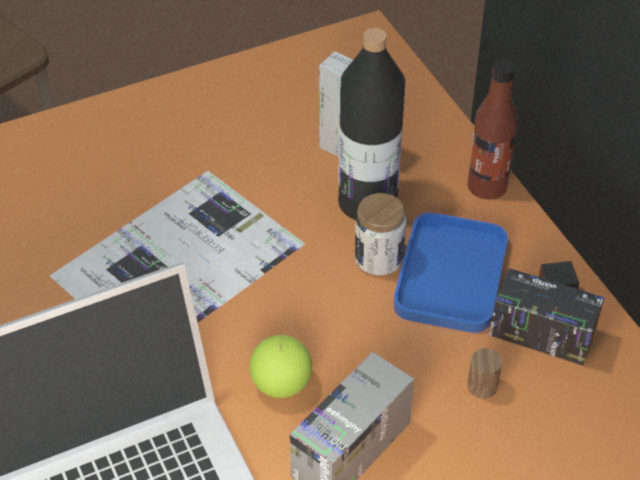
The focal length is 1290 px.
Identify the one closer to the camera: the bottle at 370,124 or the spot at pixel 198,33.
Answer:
The bottle at 370,124.
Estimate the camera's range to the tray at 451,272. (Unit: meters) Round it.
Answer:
1.8 m.
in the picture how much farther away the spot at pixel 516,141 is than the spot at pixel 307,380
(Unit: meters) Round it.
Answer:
0.8 m.
